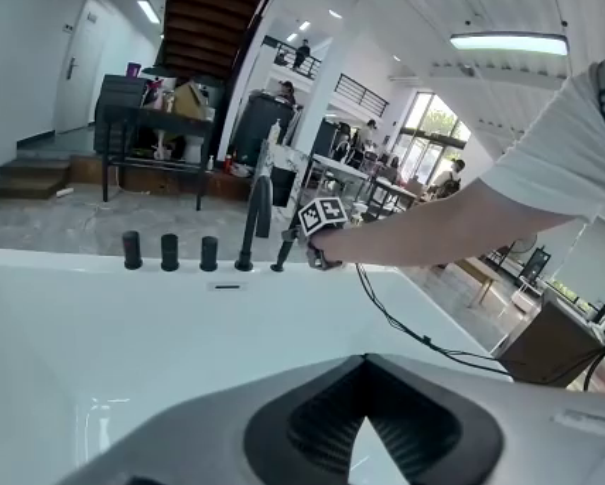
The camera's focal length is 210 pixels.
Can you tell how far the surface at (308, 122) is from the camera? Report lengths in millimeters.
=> Looks like 2478 mm.
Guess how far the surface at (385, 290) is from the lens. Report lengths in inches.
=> Depth: 33.3 in.
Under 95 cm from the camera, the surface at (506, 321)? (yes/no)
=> no
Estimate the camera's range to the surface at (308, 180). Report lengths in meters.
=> The camera is 3.133 m from the surface at (308, 180).
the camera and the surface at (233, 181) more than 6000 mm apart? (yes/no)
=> no
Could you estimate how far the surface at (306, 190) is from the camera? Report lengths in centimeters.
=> The surface at (306, 190) sits about 320.4 cm away.
